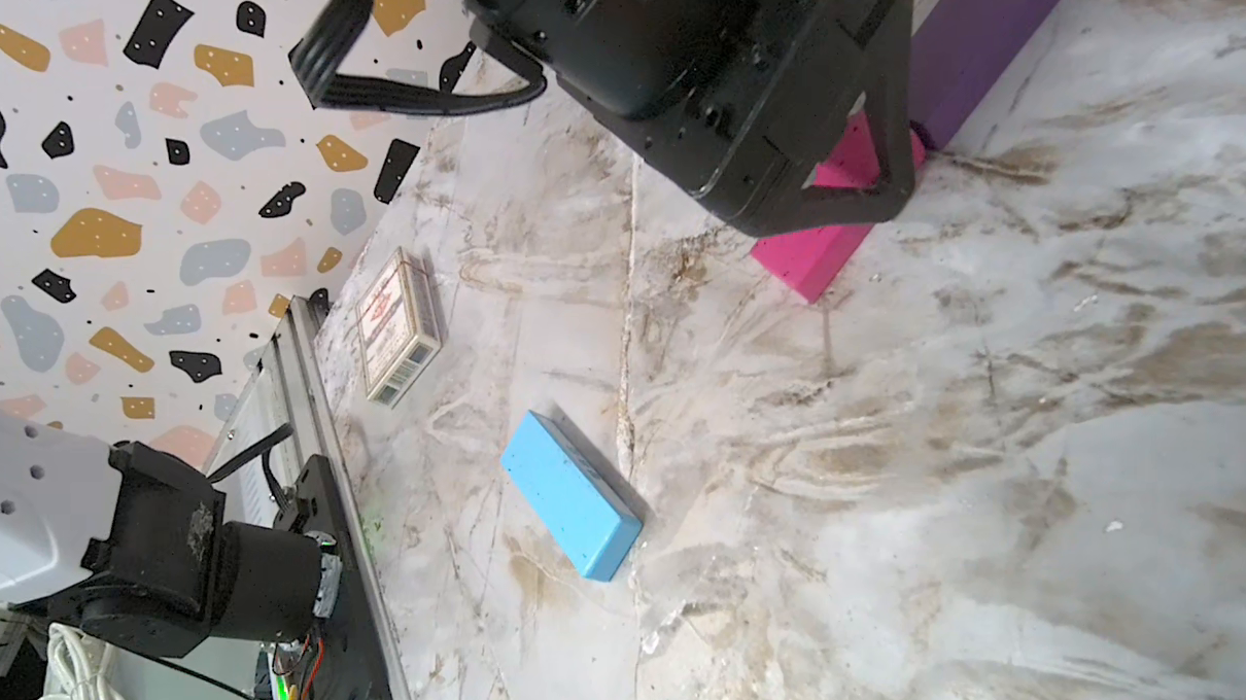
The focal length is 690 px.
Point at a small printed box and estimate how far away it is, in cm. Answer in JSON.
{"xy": [400, 309], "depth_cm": 44.5}
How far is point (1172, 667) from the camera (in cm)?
15.9
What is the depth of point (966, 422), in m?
0.205
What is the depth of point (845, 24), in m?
0.154
